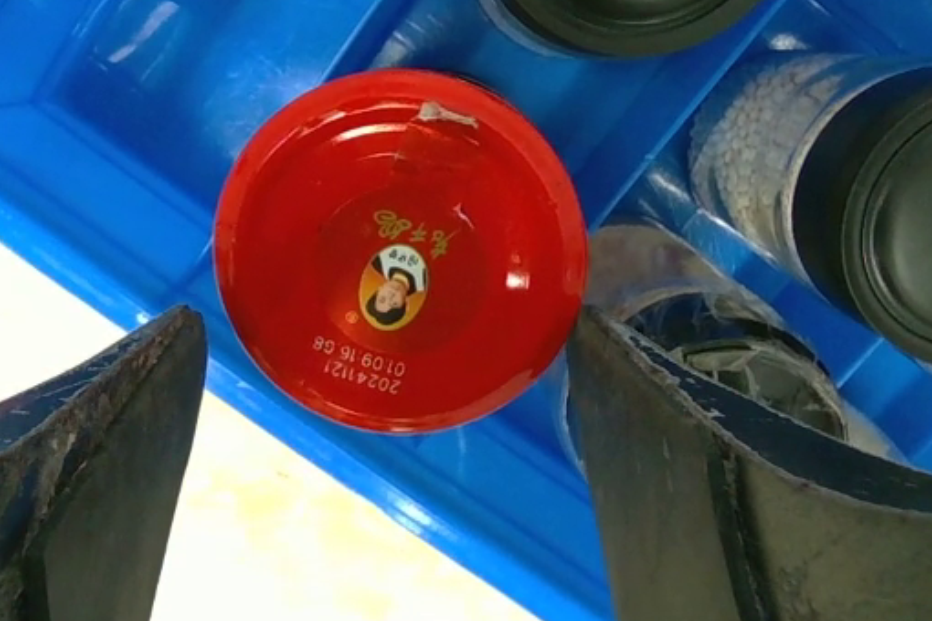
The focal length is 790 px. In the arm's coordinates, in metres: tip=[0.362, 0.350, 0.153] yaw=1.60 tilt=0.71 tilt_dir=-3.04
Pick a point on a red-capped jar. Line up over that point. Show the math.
Red-capped jar: pixel (402, 247)
Where the gripper would land: (385, 320)
Offset right in the picture ≈ 0.003 m
Offset up in the picture ≈ 0.017 m
Picture right, in the arm's axes = (cos(yaw), sin(yaw)) = (cos(1.60), sin(1.60)) = (-0.029, 1.000)
Picture up, in the arm's axes = (-sin(yaw), cos(yaw)) = (-1.000, -0.029)
Move = offset right × picture right + offset up × picture up = 0.003 × (-0.029, 1.000) + 0.017 × (-1.000, -0.029) = (-0.017, 0.003) m
Target = tip + move = (0.362, 0.350) + (-0.017, 0.003) = (0.345, 0.353) m
Distance to move = √((-0.017)² + 0.003²) = 0.017 m
Lined up before the move (within 0.02 m)? 0.017 < 0.02, so yes
